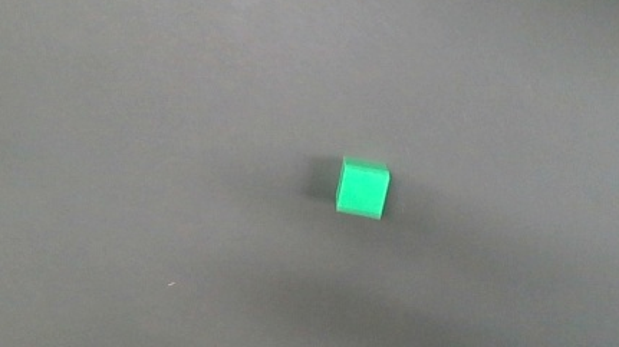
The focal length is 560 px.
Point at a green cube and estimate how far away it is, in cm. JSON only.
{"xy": [364, 179], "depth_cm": 44.6}
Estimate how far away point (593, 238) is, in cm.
46.5
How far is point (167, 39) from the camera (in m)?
0.439
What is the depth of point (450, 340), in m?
0.492
